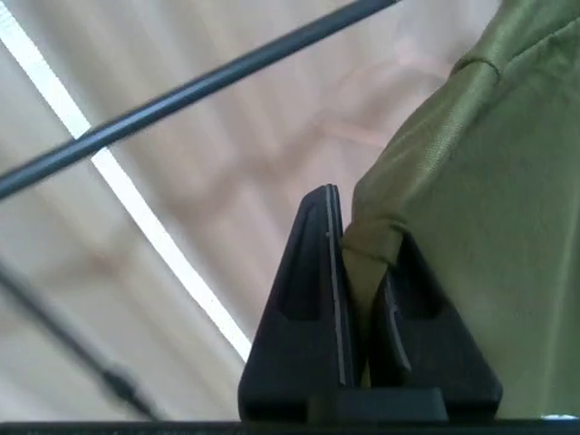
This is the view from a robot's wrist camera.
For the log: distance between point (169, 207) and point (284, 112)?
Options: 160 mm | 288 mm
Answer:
288 mm
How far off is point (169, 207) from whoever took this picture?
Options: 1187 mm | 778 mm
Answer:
778 mm
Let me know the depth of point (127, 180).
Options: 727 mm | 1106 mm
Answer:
727 mm
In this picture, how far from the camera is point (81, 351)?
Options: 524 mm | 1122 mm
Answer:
524 mm
